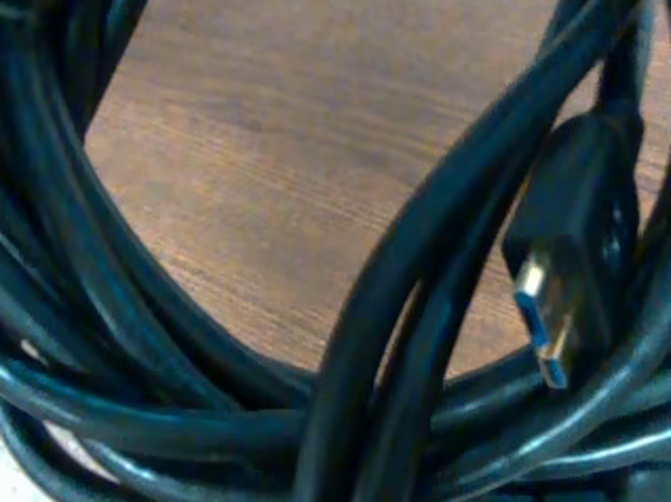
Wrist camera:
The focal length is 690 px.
How long is the plug near (570,237) please in meters? Digits only.
0.032
